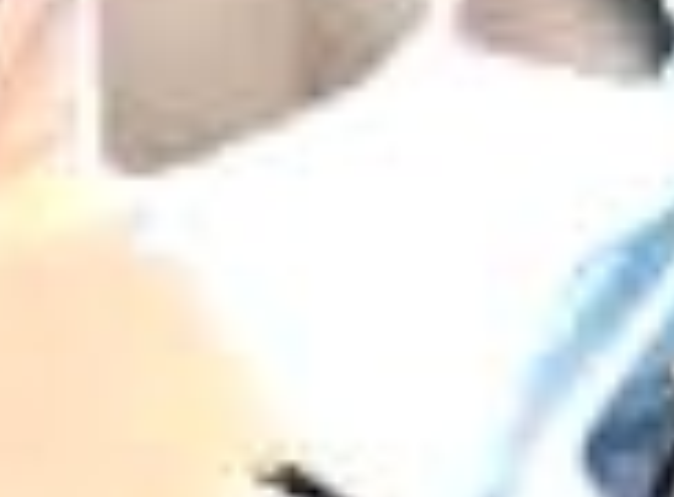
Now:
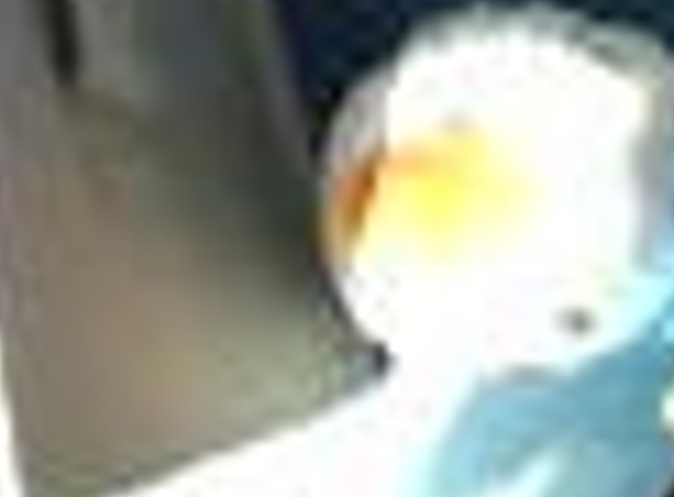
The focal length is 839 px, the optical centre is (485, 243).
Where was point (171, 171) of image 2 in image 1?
out of view
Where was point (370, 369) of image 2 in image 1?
[652, 66]
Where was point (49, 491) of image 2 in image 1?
[475, 16]
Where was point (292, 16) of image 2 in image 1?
out of view
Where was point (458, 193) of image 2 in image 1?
out of view
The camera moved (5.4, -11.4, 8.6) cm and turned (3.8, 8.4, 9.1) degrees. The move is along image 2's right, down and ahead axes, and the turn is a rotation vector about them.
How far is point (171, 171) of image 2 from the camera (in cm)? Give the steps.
Same point in image 1: out of view, so can't triangulate
Depth by eye: about 25.6 cm
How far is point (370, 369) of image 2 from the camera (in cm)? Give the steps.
Same point in image 1: (652, 66)
Lens distortion: small
Without the rotation = (652, 66) rotated by (-3.8, -8.4, -9.1) degrees = (501, 112)
Parallax in y = 112 - 369 = -257 px
Pixels from centre = 112 - 243 = -131 px
Depth = (focal length * move down - pixels from centre * move ahead) / parallax = (839 * (-11.4) - (-131) * 8.6) / (-257) = (-9564.6 - (-1126.6)) / (-257) = -8438 / (-257) = 32.8 cm
